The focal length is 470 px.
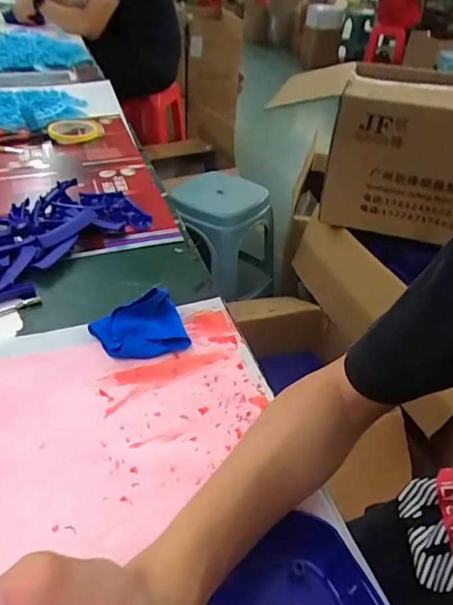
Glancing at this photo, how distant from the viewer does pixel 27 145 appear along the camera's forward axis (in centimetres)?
92.6

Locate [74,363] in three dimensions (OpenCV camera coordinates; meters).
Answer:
(-0.154, 0.062, 0.476)

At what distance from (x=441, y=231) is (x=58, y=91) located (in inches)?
40.23

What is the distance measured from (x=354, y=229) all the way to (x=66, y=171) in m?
0.72

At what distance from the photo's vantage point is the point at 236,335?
530 mm

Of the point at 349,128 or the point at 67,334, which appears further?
the point at 349,128

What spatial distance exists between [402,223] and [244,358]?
852 mm

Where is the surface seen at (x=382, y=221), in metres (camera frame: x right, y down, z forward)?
(0.398, -0.207, 1.198)

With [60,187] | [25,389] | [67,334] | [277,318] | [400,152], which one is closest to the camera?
[25,389]

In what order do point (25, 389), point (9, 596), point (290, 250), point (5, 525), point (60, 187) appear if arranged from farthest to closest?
point (290, 250), point (60, 187), point (25, 389), point (5, 525), point (9, 596)

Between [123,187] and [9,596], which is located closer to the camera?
[9,596]

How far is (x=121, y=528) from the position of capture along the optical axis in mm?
355

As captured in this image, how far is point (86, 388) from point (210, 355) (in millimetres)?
129

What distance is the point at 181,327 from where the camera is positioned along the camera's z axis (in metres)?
0.52

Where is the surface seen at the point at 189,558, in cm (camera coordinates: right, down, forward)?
(-1.7, 11.7, 21.4)

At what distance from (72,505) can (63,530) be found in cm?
1.9

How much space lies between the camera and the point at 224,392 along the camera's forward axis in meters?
0.46

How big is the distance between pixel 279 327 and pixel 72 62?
3.181 feet

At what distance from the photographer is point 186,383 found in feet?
1.53

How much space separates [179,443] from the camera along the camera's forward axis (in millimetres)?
410

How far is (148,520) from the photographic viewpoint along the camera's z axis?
36.0 cm

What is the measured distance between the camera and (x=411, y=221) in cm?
118.1

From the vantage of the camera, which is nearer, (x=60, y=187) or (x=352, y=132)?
(x=60, y=187)
